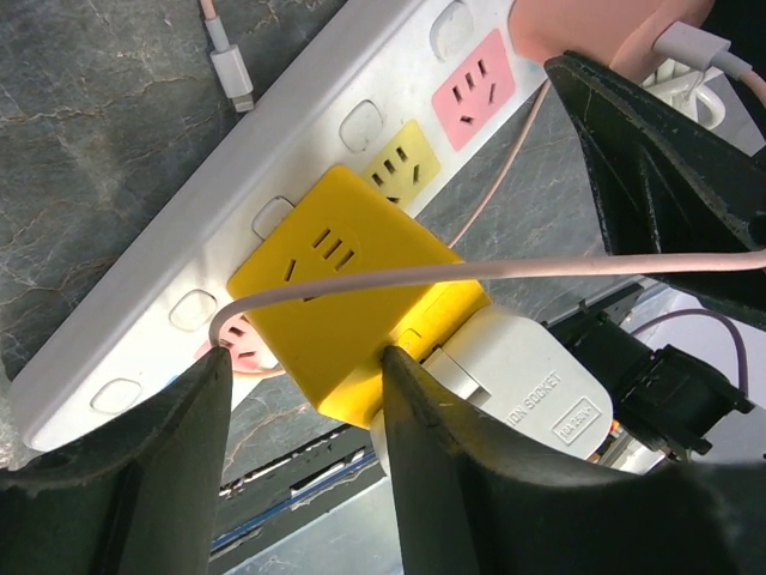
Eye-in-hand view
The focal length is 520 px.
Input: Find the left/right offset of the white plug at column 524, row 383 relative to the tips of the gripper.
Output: 0.065 m to the right
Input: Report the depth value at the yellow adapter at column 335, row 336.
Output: 0.148 m
